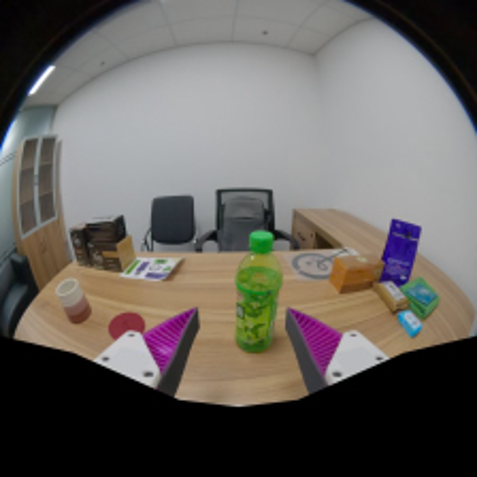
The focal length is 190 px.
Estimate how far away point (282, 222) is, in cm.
172.7
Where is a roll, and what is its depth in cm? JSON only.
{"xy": [350, 271], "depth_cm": 38.0}
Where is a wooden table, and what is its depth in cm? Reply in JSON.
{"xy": [214, 288], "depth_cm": 44.4}
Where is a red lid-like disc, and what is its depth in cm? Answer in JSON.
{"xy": [128, 322], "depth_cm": 30.2}
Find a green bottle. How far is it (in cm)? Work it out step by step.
Location: (256, 301)
Edge pixels: (237, 291), (280, 291)
Size in the image = 280 − 237 = 43 px
Physical size ≈ 5.3 cm
Depth = focal length × physical size ÷ size in the image = 190 × 5.3 ÷ 43 = 23.4 cm
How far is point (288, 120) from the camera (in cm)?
141.5
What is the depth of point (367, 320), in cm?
29.9
